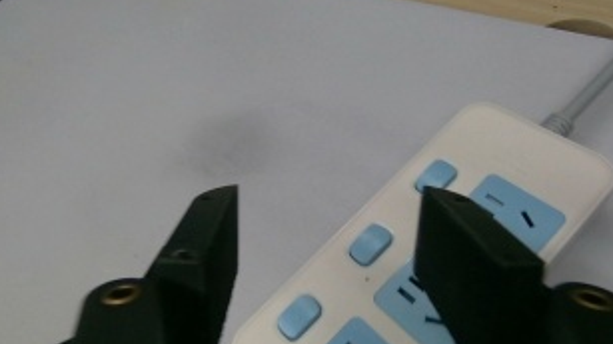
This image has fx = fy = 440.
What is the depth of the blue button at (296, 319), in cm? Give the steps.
Physical size ≈ 1.8 cm
Opposite edges: (283, 333), (315, 300)
Size in pixels = √((315 − 283)² + (333 − 300)²) = 46 px
Depth = focal length × physical size ÷ size in pixels = 440 × 1.8 ÷ 46 = 17.2 cm
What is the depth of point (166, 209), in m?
0.262
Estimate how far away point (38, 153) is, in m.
0.327
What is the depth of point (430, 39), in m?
0.274
